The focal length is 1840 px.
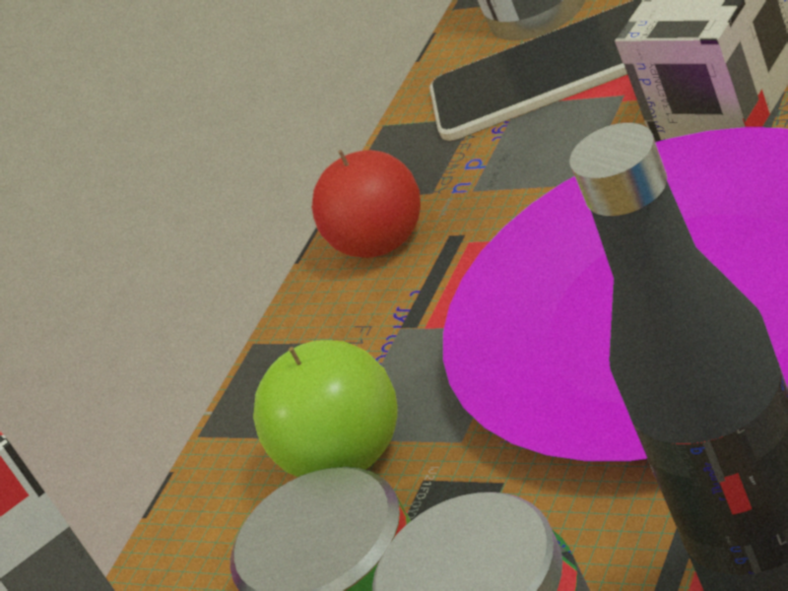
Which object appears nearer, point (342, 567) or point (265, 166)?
point (342, 567)

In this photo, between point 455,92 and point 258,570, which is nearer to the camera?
point 258,570

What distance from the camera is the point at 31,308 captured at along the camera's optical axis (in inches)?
113.14

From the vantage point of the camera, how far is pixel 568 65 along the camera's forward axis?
111.9 cm

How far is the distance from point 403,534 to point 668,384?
123mm

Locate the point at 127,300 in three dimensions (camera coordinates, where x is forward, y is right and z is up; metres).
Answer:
(2.785, -0.403, -0.008)

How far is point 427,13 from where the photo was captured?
3.110 m

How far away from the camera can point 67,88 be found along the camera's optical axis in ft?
11.220

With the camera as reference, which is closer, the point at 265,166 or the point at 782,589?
the point at 782,589

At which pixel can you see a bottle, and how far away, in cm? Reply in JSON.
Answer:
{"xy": [690, 369], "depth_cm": 66.2}

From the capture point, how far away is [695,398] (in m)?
0.666

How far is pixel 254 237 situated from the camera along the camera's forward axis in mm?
2783

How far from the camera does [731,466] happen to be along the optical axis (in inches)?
27.02

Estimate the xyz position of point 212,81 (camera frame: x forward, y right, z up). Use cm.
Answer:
(322.1, -31.8, 37.5)

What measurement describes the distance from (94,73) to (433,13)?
707mm

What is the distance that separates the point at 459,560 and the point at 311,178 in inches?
85.87

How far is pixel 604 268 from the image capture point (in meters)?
0.963

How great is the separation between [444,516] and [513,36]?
0.534 metres
